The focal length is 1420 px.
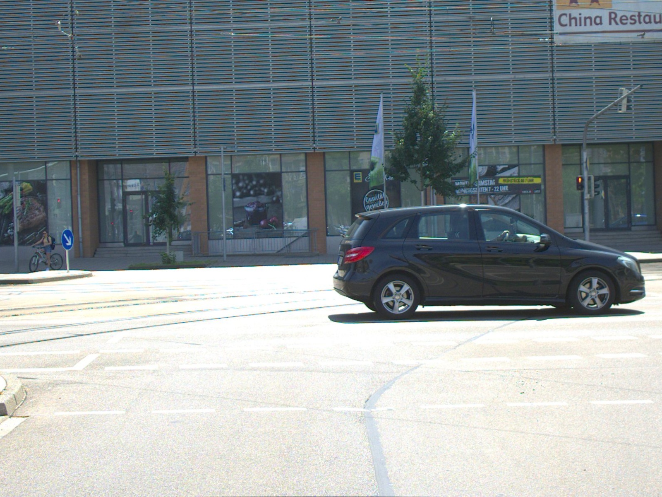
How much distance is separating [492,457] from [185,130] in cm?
5555

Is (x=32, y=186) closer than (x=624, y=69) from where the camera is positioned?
Yes

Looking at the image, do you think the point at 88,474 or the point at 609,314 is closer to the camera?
the point at 88,474

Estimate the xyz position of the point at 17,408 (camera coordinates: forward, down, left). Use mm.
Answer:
(10685, 1198, 2370)

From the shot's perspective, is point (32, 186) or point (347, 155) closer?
point (32, 186)

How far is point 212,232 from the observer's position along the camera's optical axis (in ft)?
211

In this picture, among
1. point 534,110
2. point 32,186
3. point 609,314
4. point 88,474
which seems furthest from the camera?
point 534,110

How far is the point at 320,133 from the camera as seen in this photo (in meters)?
63.5

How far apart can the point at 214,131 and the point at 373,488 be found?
56.4m

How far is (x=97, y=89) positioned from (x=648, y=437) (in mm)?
56071

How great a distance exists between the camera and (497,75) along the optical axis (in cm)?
6322

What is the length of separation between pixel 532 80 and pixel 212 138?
47.8ft

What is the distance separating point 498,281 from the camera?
19.3 metres

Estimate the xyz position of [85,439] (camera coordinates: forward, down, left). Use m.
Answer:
(9.69, 1.30, 1.68)

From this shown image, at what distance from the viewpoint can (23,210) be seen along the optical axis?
6459 centimetres

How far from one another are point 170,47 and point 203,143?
454 cm

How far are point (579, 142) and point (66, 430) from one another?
181ft

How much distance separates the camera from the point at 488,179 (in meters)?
61.7

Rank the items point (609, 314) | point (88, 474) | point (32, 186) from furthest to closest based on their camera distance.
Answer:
point (32, 186) > point (609, 314) > point (88, 474)

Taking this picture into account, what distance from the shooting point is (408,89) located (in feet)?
208

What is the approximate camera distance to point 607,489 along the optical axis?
800 centimetres

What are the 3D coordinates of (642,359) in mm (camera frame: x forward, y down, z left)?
(14341, 1114, -3138)

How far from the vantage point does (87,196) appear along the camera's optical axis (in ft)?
211
